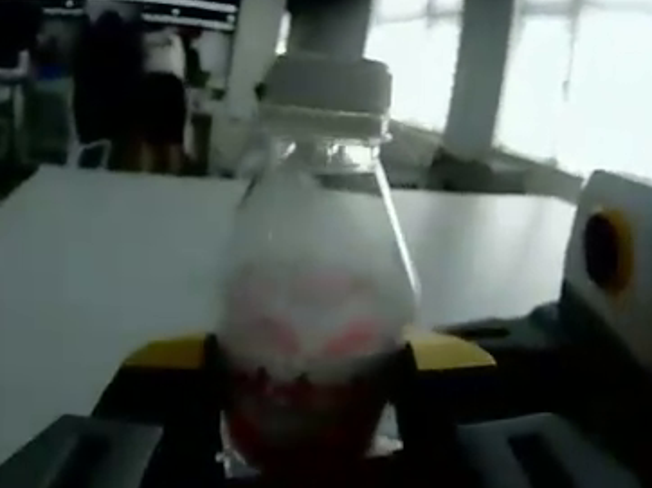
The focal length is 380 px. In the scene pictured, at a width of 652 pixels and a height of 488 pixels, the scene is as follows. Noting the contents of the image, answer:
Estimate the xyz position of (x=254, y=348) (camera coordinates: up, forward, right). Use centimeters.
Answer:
(-2.7, 9.3, -1.7)

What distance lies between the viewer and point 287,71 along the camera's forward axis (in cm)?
8.5

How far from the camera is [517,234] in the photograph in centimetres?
113.0

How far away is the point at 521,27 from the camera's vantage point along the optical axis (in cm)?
230.7

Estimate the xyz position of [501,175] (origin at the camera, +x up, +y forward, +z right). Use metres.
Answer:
(0.414, 2.340, 1.179)

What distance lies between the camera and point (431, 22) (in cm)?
322.9

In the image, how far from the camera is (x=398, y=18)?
3674mm

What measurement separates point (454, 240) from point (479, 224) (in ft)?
0.796

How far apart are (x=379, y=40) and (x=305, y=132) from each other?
4.641m

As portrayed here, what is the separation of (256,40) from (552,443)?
583.6 centimetres

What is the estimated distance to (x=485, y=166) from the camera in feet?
7.821

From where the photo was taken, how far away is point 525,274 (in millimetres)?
843

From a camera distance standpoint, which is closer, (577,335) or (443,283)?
(577,335)

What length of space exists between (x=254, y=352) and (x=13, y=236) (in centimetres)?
70.5

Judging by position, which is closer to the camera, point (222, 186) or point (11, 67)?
point (222, 186)

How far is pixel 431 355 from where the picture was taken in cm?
9.7

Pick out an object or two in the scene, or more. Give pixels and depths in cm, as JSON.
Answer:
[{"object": "bottle", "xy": [314, 290], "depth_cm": 8.9}, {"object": "white cap", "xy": [326, 85], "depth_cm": 8.3}]

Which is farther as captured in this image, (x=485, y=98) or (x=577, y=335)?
(x=485, y=98)
